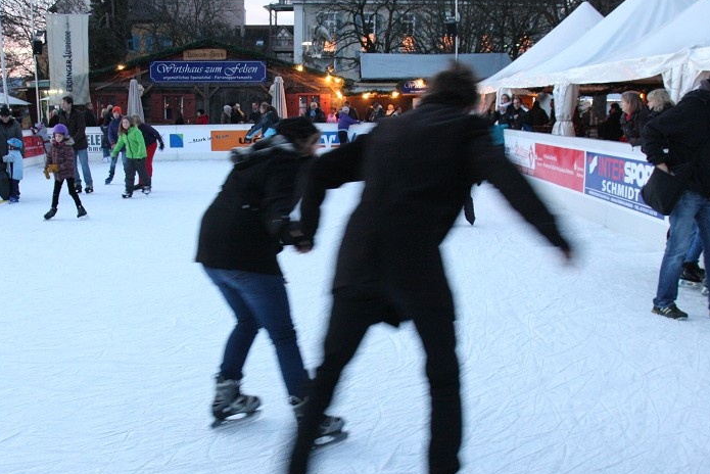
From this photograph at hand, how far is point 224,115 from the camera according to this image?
25.5 m

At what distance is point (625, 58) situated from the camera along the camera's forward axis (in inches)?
400

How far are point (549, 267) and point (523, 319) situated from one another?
177 cm

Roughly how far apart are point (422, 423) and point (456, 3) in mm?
31283

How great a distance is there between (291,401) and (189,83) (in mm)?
25448

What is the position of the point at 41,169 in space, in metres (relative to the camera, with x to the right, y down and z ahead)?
(-7.79, -1.69, 20.39)

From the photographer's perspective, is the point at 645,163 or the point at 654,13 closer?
the point at 645,163

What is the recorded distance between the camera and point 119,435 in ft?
11.2

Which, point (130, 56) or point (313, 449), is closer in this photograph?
point (313, 449)

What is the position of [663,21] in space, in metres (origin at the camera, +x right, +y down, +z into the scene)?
(4.49, -3.13, 12.69)

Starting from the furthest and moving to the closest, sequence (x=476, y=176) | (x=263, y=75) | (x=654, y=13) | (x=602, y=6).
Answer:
(x=263, y=75) → (x=602, y=6) → (x=654, y=13) → (x=476, y=176)

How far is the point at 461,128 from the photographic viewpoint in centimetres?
228

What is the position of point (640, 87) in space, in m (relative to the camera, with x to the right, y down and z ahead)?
(5.30, -2.78, 16.11)

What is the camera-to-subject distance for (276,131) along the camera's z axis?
9.95 feet

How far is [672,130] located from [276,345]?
119 inches

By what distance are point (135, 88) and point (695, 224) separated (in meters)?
21.4

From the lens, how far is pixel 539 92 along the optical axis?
840 inches

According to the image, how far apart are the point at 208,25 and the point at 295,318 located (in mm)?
45604

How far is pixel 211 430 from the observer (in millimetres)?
3471

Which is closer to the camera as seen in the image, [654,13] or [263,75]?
[654,13]

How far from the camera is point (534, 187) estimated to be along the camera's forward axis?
2.25 metres

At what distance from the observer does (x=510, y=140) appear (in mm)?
15031

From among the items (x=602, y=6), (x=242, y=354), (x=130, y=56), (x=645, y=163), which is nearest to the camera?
(x=242, y=354)
